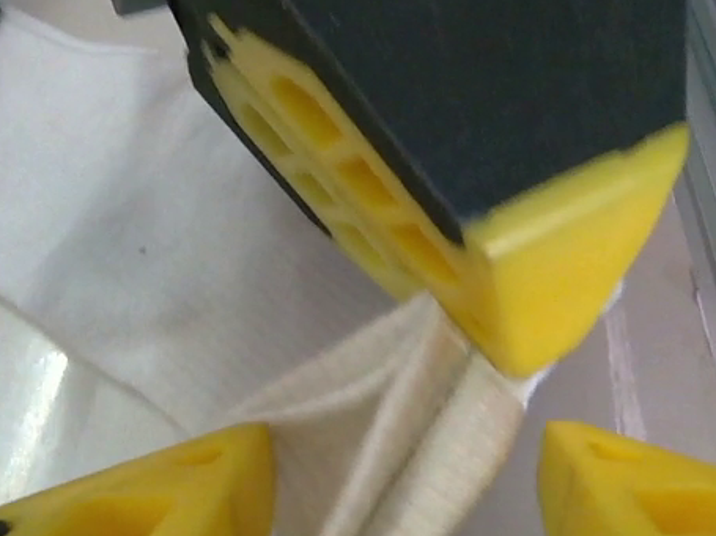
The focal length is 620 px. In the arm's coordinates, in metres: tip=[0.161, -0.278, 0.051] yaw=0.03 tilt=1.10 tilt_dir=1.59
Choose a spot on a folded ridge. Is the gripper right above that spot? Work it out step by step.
Folded ridge: pixel (419, 447)
Spot straight below the gripper: (406, 455)
Gap right in the image ≈ 0.002 m
Gap up in the image ≈ -0.003 m
Image right, in the arm's axes = (cos(yaw), sin(yaw)) = (cos(0.03), sin(0.03)) = (1.000, 0.030)
Image up, in the arm's axes = (-sin(yaw), cos(yaw)) = (-0.030, 1.000)
Move = gap right × image right + gap up × image up = 0.002 × (1.000, 0.030) + (-0.003) × (-0.030, 1.000) = (0.002, -0.003) m
Goal = tip + move = (0.161, -0.278) + (0.002, -0.003) = (0.163, -0.281) m
Length of the move = √(0.002² + (-0.003)²) = 0.004 m
Lined up (within 0.02 m)? 0.004 < 0.02, so yes
